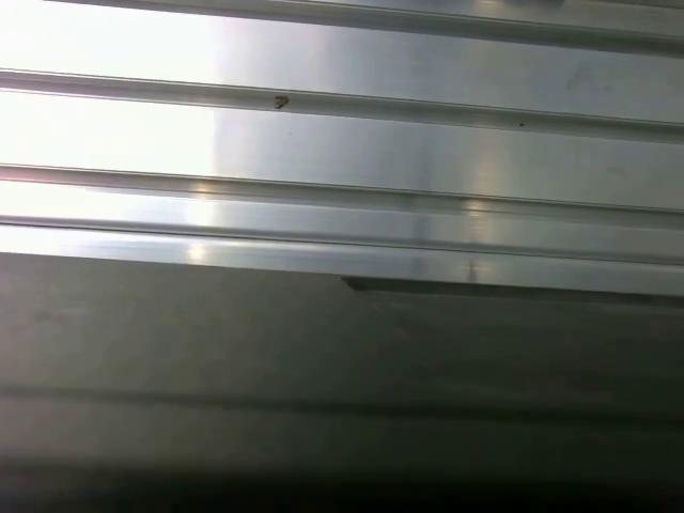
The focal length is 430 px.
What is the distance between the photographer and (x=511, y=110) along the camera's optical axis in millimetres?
194

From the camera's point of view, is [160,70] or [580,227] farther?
[580,227]

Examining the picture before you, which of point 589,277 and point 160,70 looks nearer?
point 160,70

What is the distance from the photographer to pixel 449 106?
19.3 cm

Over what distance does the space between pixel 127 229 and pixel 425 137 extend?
0.148 m

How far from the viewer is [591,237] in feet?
0.685

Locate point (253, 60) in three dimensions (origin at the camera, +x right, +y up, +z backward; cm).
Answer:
(-3.8, 9.0, -18.7)

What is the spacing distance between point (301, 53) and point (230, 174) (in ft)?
0.205

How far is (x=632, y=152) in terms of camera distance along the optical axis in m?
0.200

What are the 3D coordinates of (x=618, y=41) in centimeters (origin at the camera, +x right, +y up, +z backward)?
(12.9, 10.3, -19.5)

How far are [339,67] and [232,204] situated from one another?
7.9cm

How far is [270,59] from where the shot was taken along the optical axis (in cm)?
18.7

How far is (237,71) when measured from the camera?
0.187 m

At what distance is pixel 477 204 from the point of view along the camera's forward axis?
0.675 feet

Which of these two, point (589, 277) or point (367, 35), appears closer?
point (367, 35)

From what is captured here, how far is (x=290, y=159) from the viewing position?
0.638 feet

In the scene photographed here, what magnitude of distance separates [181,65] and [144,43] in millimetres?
18

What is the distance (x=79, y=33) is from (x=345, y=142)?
12.5 centimetres

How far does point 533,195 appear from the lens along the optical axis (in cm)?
20.1

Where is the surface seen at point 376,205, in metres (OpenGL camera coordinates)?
(0.018, 0.028, -0.205)

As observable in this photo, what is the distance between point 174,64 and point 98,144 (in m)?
0.050
